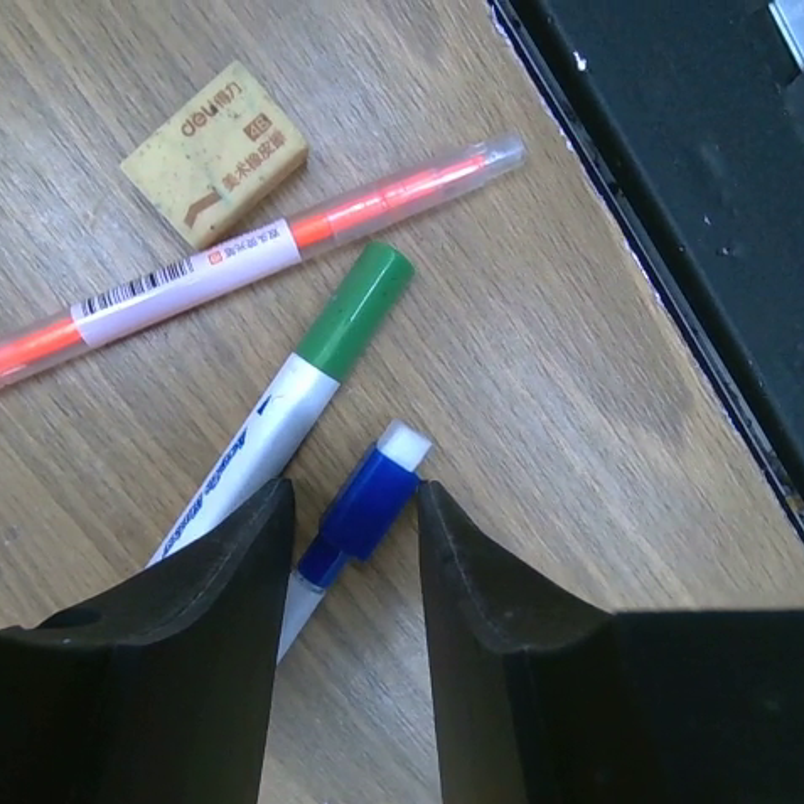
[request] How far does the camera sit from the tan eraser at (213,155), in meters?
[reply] 0.13 meters.
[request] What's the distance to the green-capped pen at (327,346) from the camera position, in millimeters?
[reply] 142 millimeters.
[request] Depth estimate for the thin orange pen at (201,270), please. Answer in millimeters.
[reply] 137 millimeters.
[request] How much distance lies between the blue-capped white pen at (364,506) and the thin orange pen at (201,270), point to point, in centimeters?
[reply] 6 centimeters.
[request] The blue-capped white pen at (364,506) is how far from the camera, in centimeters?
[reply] 15 centimeters.
